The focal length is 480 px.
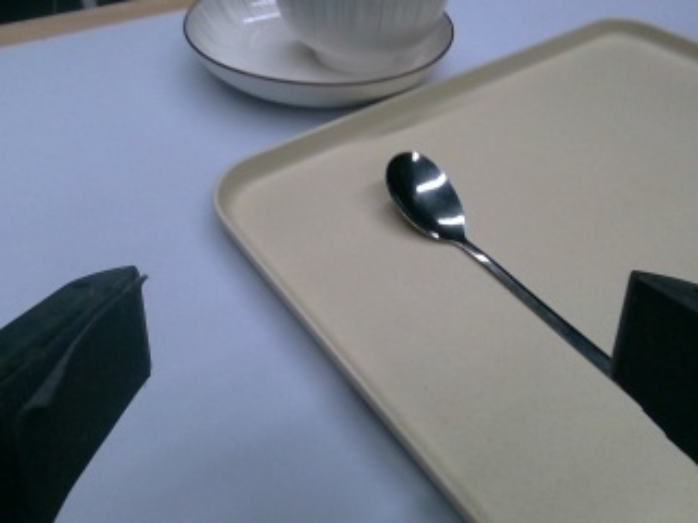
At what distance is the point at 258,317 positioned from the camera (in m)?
0.20

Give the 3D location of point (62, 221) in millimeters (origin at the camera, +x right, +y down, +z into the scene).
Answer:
(-144, -20, 232)

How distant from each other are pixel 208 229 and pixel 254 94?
0.329ft

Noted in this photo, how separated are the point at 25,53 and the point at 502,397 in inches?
15.48

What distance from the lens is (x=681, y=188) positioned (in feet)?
0.88

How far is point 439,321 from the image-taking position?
0.20m

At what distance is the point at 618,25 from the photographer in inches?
15.15

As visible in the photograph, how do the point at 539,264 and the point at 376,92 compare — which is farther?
the point at 376,92

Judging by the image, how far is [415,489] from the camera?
158mm

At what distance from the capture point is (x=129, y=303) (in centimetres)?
7.9

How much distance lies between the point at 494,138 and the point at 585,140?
2.23 inches

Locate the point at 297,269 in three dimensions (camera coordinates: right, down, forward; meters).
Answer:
(-0.024, 0.003, 0.215)

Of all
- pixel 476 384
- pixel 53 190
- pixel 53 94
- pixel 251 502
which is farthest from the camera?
pixel 53 94

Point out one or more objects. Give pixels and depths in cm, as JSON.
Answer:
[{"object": "spoon", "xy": [435, 205], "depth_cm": 23.6}]

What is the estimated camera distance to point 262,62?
1.078ft

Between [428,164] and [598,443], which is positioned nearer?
[598,443]

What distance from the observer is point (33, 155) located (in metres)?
0.26

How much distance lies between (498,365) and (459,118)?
173mm
